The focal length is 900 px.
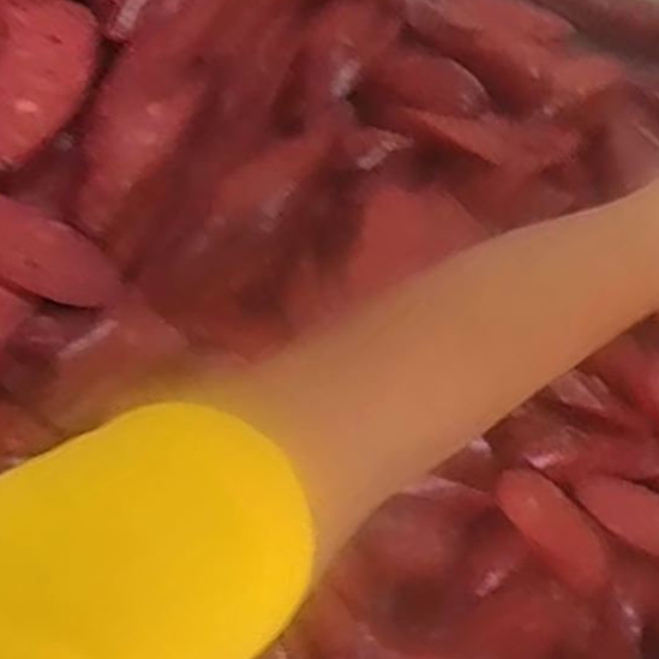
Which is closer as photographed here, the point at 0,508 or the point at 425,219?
the point at 0,508

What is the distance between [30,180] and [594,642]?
1.110ft

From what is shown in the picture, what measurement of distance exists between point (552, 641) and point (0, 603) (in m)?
0.274

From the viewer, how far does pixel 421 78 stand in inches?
18.12

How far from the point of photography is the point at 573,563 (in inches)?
15.65

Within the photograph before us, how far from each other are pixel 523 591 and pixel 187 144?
253 mm

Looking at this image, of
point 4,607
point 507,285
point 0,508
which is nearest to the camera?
point 4,607

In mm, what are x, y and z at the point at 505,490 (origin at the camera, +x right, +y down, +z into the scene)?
(77, 70, 385)

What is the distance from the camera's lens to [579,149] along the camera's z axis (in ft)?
1.878

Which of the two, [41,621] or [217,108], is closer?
[41,621]

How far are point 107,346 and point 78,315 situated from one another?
0.063ft

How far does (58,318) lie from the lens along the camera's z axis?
414 mm

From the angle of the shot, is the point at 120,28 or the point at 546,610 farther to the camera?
the point at 120,28

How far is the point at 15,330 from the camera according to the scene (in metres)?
0.413

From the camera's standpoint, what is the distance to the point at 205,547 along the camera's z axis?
0.205 meters

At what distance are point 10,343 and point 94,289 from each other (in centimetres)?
4.5

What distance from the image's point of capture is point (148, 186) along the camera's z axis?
0.422 m

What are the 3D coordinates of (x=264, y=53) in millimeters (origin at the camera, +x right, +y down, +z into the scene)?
(-30, -129, 445)

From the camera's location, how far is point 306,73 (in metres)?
0.452

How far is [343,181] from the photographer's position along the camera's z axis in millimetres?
425

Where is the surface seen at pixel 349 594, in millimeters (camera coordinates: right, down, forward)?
(9, 115, 382)

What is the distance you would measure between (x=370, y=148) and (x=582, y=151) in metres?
0.185

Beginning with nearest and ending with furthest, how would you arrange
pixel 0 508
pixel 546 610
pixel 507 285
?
pixel 0 508
pixel 507 285
pixel 546 610
